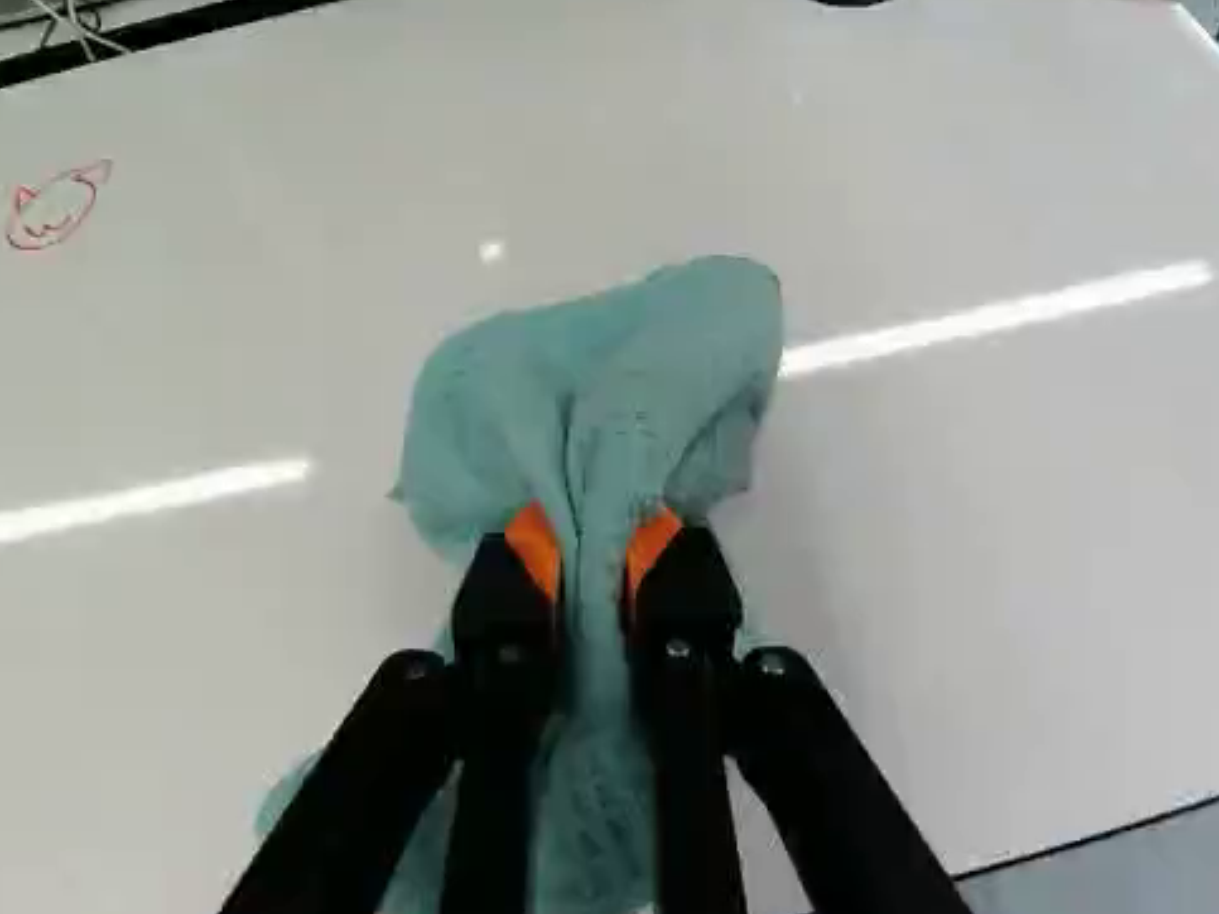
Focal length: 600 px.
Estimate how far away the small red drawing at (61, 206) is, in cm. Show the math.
Physical size ≈ 6.5 cm
Edges: (6, 225), (97, 195)
Size in pixels = sqrt((97 - 6)^2 + (225 - 195)^2) = 96 px
Distance = focal length * physical size / size in pixels = 600 * 6.5 / 96 = 40.6 cm
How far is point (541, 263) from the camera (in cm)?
34.4
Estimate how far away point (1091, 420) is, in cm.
28.1
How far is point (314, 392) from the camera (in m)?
0.321
